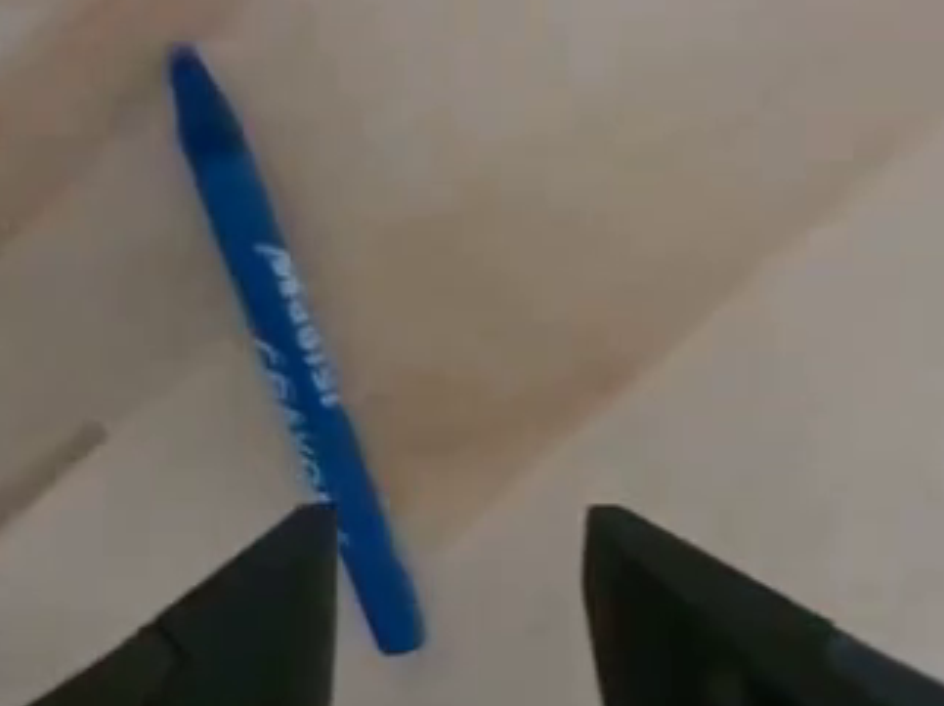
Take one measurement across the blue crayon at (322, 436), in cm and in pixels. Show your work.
Actual span: about 9.2 cm
Edges: (177, 48), (403, 651)
Span in the image = sqrt((403 - 177)^2 + (651 - 48)^2) = 644 px
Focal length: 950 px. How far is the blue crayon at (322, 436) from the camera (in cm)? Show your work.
Distance = focal length * actual span / span in the image = 950 * 9.2 / 644 = 13.6 cm
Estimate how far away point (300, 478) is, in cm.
14.3
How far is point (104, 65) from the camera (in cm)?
12.2
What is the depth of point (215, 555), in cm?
14.4
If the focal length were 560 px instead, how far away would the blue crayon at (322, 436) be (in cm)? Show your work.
Distance = focal length * actual span / span in the image = 560 * 9.2 / 644 = 8.0 cm
